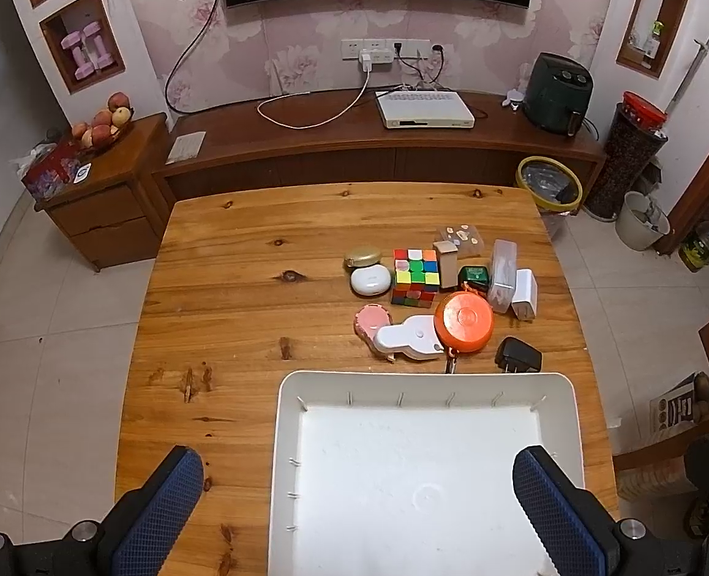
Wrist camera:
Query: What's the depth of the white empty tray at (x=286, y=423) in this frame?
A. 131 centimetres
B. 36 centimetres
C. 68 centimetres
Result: B
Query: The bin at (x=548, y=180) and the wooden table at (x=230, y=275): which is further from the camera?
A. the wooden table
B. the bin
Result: B
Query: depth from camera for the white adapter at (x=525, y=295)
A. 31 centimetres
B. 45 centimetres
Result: B
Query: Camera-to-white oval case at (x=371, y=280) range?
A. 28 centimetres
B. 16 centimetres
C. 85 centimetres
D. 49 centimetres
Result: D
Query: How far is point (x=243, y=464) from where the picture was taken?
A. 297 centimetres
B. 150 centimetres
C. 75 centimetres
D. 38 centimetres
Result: D
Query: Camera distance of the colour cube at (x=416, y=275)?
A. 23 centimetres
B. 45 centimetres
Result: B
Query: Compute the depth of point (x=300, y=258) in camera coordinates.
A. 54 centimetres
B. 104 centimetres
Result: A
